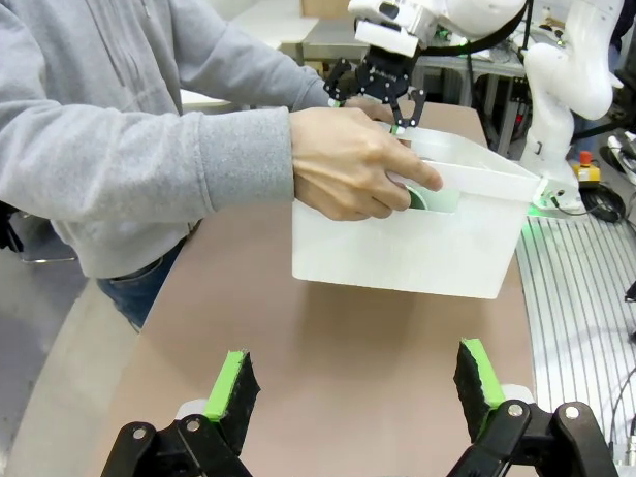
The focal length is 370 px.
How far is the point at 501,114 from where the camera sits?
90.33 inches

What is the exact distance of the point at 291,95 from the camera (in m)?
0.63

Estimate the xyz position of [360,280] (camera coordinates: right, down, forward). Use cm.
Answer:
(4.8, 4.7, 41.4)

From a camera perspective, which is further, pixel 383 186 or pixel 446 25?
pixel 446 25

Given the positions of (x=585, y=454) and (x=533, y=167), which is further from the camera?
(x=533, y=167)

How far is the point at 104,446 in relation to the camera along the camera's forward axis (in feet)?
1.34

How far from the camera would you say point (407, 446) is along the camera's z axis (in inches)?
16.13

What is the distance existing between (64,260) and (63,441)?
1.10 meters

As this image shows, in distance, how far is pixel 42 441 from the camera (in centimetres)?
114.9

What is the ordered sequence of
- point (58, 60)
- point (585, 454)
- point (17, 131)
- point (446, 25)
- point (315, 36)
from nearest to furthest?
point (585, 454) < point (17, 131) < point (58, 60) < point (446, 25) < point (315, 36)

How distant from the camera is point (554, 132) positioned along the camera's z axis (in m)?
0.75

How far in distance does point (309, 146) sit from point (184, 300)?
1.296 feet

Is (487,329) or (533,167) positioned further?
(533,167)

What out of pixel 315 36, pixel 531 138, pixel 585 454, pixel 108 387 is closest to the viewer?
pixel 585 454

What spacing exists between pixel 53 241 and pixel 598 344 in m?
2.67

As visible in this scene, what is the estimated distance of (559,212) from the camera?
853 mm

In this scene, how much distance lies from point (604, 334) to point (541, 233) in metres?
0.30

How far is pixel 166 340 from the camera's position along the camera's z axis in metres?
0.53

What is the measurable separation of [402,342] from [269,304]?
0.683 feet

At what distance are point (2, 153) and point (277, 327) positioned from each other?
43.0 cm

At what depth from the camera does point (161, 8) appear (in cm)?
49.1

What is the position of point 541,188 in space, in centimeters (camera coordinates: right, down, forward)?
(58.1, -13.2, 85.1)

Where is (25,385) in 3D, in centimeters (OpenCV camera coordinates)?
(-143.1, 71.4, 132.5)
